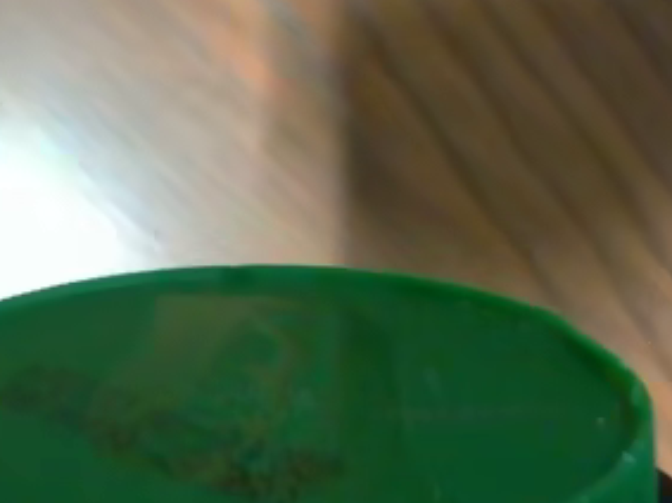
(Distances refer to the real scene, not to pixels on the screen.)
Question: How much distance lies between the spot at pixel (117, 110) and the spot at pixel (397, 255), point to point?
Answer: I'd say 7.4cm.

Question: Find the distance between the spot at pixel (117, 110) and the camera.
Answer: Its depth is about 17.0cm.

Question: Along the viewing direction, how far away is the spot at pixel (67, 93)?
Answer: 16.8cm, roughly.

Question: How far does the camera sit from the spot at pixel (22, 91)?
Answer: Roughly 16.7cm from the viewpoint.

